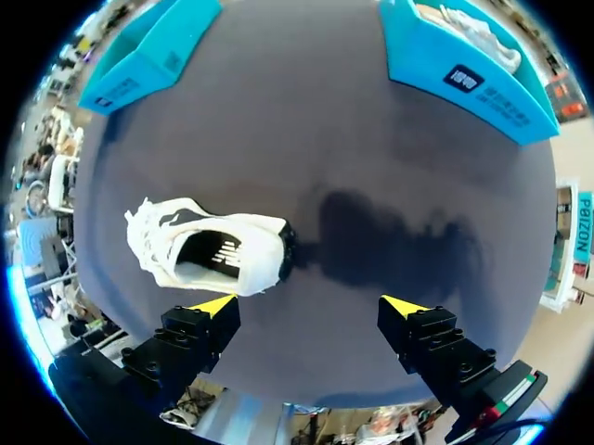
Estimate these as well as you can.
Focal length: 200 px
Q1. Depth to the spot at (273, 291), please.
A1. 26.9 centimetres.

Q2. Please tell me the depth of the spot at (221, 116) as seen from the camera.
A2. 25.0 centimetres.

Q3. Tell me how far it is between the spot at (196, 245) and the spot at (180, 197).
A3. 10.4 centimetres.

Q4. Which of the spot at (259, 298) and the spot at (196, 245) is at the front, depth-wise?
A4. The spot at (196, 245).

Q5. How far into the scene is the spot at (380, 124), counting from the camera?
A5. 23.9 centimetres.

Q6. The spot at (468, 147) — depth?
A6. 23.0 centimetres.

Q7. What depth would a depth sensor at the camera report for the spot at (180, 197)?
A7. 26.5 centimetres.

